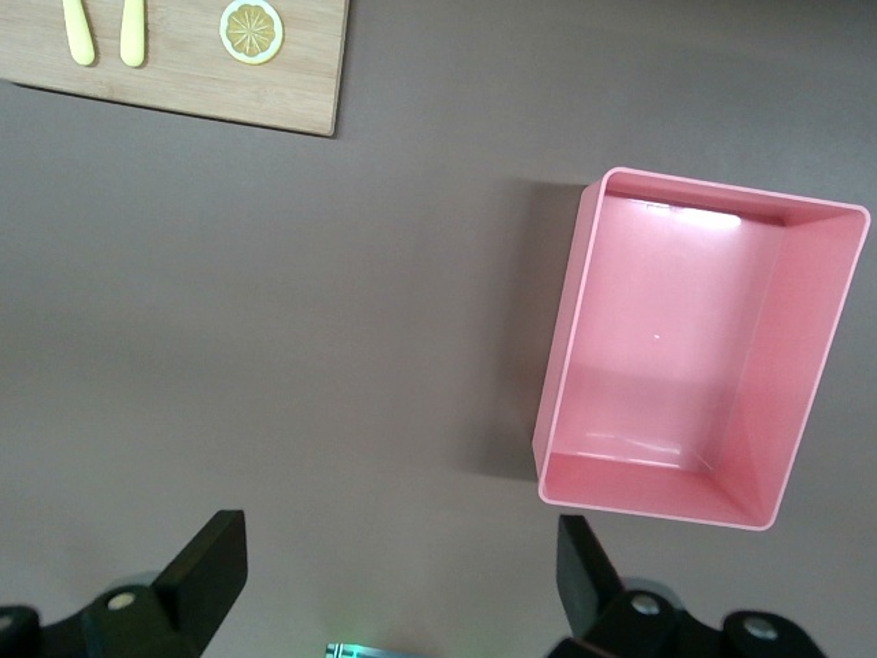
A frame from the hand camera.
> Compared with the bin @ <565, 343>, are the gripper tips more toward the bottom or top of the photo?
Bottom.
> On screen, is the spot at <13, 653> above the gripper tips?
No.
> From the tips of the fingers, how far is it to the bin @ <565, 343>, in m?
0.366 m.
